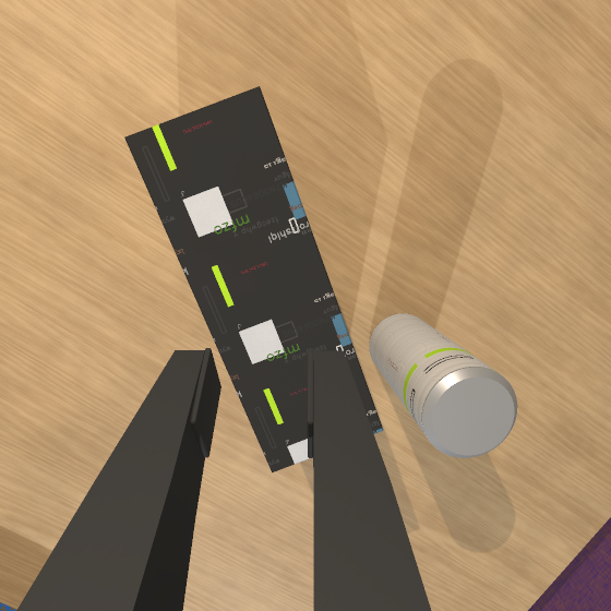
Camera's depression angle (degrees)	77
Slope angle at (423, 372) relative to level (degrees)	90
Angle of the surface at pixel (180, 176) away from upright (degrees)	90
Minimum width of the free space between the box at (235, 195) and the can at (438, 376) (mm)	20
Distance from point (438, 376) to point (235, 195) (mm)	140
